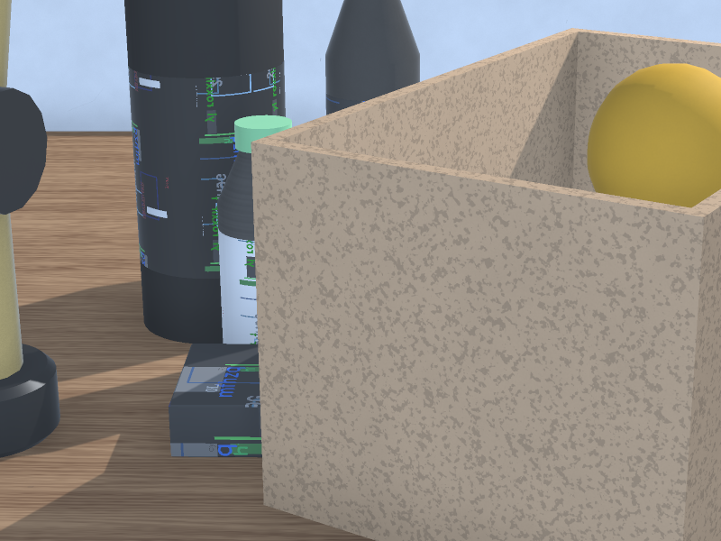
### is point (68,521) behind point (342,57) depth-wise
no

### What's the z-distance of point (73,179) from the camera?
roughly 121.8 centimetres

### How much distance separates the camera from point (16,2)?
roughly 134.4 centimetres

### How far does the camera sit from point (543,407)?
roughly 60.5 centimetres

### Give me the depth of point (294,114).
roughly 136.7 centimetres

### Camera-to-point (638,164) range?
roughly 72.7 centimetres

